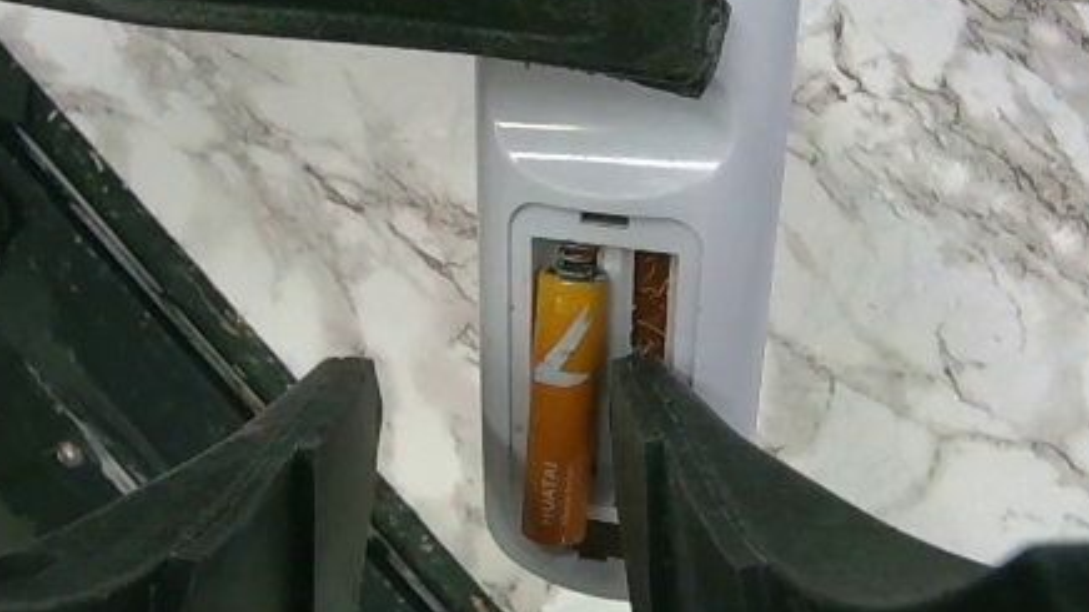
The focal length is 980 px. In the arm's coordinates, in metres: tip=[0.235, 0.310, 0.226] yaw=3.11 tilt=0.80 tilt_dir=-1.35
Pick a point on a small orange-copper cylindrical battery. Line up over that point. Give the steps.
Small orange-copper cylindrical battery: pixel (568, 315)
Going straight down, the gripper lands at: (496, 375)
Error right in the image ≈ 0.012 m
Error up in the image ≈ 0.010 m
Image right, in the arm's axes = (cos(yaw), sin(yaw)) = (cos(3.11), sin(3.11)) = (-1.000, 0.032)
Image up, in the arm's axes = (-sin(yaw), cos(yaw)) = (-0.032, -1.000)
Move = error right × image right + error up × image up = 0.012 × (-1.000, 0.032) + 0.010 × (-0.032, -1.000) = (-0.012, -0.010) m
Target = tip + move = (0.235, 0.310) + (-0.012, -0.010) = (0.223, 0.300) m
Length of the move = √((-0.012)² + (-0.010)²) = 0.016 m
Already lined up (within 0.02 m)? 0.016 < 0.02, so yes
